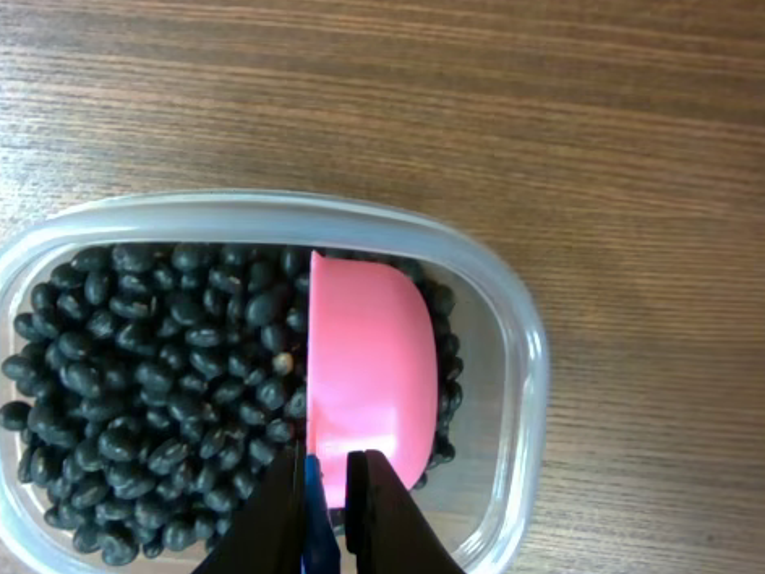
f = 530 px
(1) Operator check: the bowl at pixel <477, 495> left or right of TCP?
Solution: Right
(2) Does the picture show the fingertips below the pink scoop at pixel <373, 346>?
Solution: Yes
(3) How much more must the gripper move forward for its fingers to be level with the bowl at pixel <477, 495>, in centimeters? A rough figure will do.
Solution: 9cm
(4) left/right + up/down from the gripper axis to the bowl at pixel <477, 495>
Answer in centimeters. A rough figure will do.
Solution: 6cm to the right, then 10cm down
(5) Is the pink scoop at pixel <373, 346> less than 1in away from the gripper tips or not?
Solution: No
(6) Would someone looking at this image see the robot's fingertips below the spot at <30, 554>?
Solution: No
